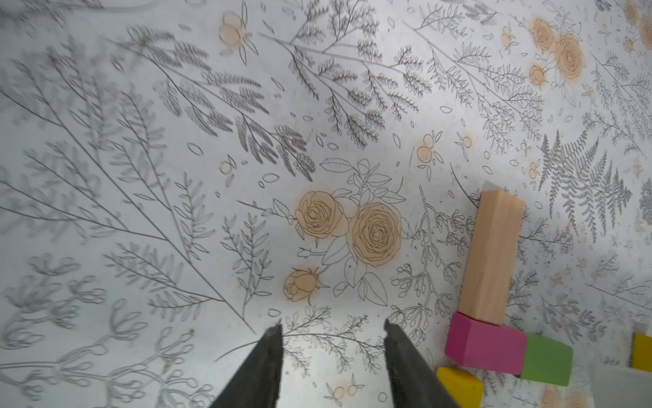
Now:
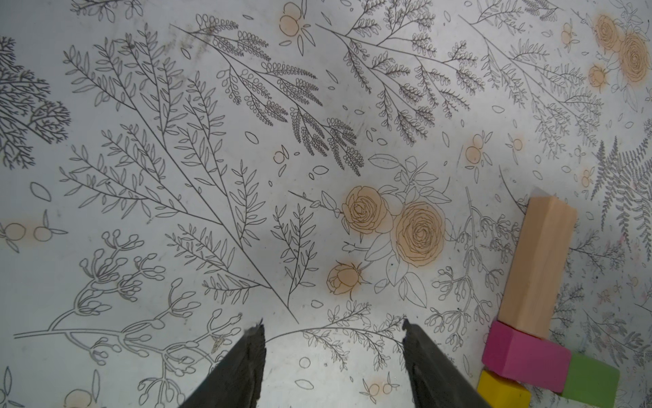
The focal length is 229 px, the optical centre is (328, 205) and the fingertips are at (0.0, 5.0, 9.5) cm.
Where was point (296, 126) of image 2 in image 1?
[242, 135]
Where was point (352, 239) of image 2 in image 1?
[307, 244]
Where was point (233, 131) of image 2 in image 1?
[174, 144]
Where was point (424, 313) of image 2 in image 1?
[385, 311]
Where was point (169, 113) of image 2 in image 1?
[102, 128]
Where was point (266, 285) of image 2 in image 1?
[218, 298]
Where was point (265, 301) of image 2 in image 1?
[218, 314]
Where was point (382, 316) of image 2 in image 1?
[342, 318]
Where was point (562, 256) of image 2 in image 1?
[513, 246]
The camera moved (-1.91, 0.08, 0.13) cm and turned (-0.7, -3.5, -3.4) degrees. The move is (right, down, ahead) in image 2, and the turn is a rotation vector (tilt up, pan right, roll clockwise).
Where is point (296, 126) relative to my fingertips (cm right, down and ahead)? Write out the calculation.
Same point in image 1: (242, 135)
Lens distortion: small
With the camera's turn undone = (242, 135) rotated by (0.7, 3.5, 3.4) degrees = (262, 129)
Parallax in x = 262 - 296 = -34 px
Pixels from centre = 262 - 328 = -66 px
Depth = (focal length * move right - pixels from centre * move ahead) / parallax = (229 * (-1.91) - (-66) * 0.13) / (-34) = (-437.39 - (-8.58)) / (-34) = -428.81 / (-34) = 12.6 cm
Right of the camera ≈ -1.8 cm
Down from the camera ≈ -4.1 cm
Offset = (right, down, depth) - fingertips = (-1.8, -4.1, 12.6) - (0.0, 5.0, 9.5) = (-1.8, -9.1, 3.1) cm
Is that point where the fingertips would close? no
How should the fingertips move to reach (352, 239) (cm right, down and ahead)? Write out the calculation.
Same point in image 1: (307, 244)
Lens distortion: small
With the camera's turn undone = (307, 244) rotated by (0.7, 3.5, 3.4) degrees = (319, 240)
Parallax in x = 319 - 352 = -33 px
Pixels from centre = 319 - 328 = -9 px
Depth = (focal length * move right - pixels from centre * move ahead) / parallax = (229 * (-1.91) - (-9) * 0.13) / (-33) = (-437.39 - (-1.17)) / (-33) = -436.22 / (-33) = 13.2 cm
Right of the camera = (x - centre x) * depth / focal length = (352 - 328) * 13.2 / 229 = 1.4 cm
Down from the camera = (y - centre y) * depth / focal length = (239 - 205) * 13.2 / 229 = 2.0 cm
Offset = (right, down, depth) - fingertips = (1.4, 2.0, 13.2) - (0.0, 5.0, 9.5) = (1.4, -3.0, 3.7) cm
Is that point where the fingertips would close? no
